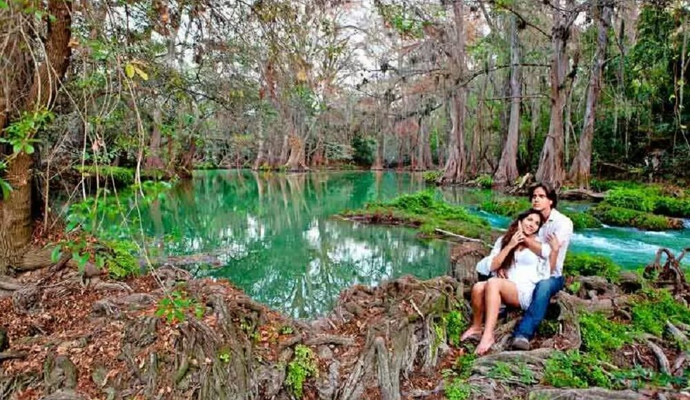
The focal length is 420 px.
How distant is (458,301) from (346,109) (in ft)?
110

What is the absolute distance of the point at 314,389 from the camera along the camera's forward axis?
115 inches

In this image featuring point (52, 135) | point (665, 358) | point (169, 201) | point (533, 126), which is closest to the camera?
point (665, 358)

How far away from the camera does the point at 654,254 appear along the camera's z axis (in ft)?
24.2

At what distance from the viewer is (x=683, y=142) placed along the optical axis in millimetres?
15414

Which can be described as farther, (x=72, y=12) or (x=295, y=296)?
(x=295, y=296)

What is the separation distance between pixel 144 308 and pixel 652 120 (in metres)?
19.2

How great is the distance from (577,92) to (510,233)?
67.9 ft

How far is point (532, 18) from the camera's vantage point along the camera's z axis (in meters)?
15.9

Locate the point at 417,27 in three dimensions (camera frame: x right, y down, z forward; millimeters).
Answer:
(845, -2006, 4930)

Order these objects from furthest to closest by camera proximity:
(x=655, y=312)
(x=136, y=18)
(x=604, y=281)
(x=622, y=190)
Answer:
(x=622, y=190), (x=136, y=18), (x=604, y=281), (x=655, y=312)

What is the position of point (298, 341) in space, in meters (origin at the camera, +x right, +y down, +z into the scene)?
(-0.35, 1.06, 3.18)

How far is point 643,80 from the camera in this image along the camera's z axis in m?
12.3

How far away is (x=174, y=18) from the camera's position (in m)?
4.34

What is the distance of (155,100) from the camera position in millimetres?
5020

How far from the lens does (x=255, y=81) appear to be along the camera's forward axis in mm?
6027

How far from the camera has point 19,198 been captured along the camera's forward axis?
3959mm

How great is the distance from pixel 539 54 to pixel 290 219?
45.7 ft

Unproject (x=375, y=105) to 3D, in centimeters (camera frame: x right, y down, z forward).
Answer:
(253, -775, 3494)

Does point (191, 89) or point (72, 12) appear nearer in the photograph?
point (72, 12)

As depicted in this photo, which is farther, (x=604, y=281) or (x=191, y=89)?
(x=191, y=89)

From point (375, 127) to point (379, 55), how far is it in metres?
10.8

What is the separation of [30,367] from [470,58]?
25544 mm
